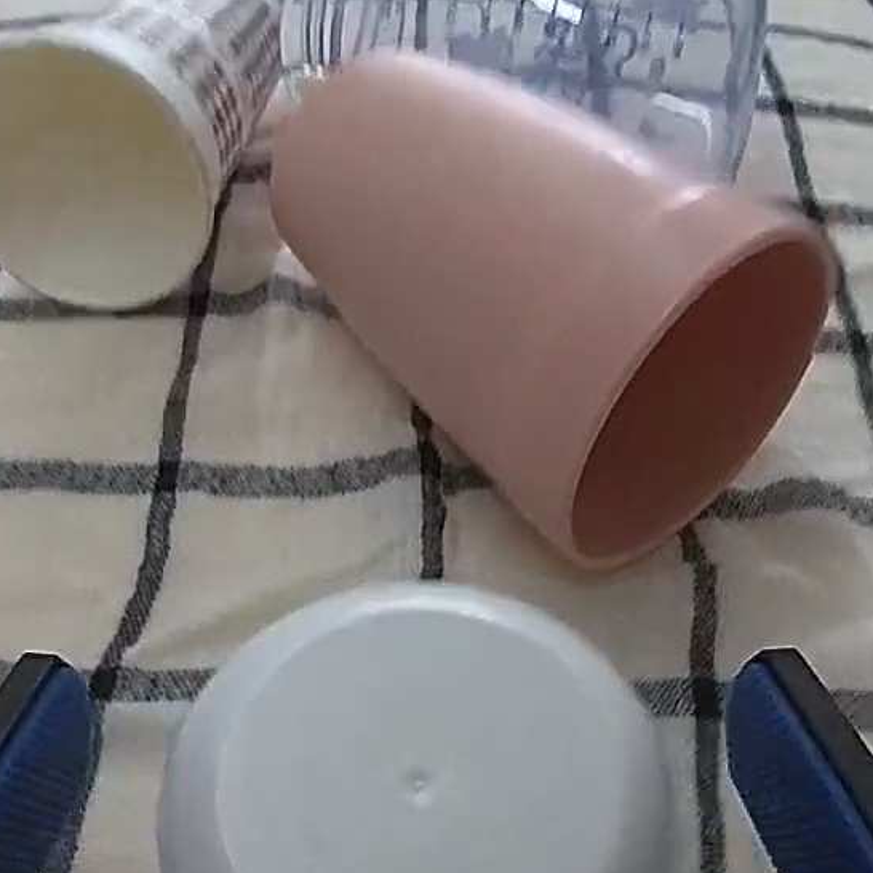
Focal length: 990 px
Measuring distance in pixels from the image's bottom edge, which of the paper cup @ 95,139 or the pink cup @ 601,320 is farther?
A. the paper cup
B. the pink cup
Answer: A
After a horizontal flip of the image, would the paper cup @ 95,139 sit on the left side of the pink cup @ 601,320?
A. yes
B. no
Answer: B
Suppose the gripper picks items starting from the bottom of the frame and working up. Which of the paper cup @ 95,139 or the pink cup @ 601,320 does it pick second?
A. the pink cup
B. the paper cup
Answer: B
Say the paper cup @ 95,139 is blown leftward. Does it drift toward the edge or the middle of the image?
A. the edge
B. the middle
Answer: A
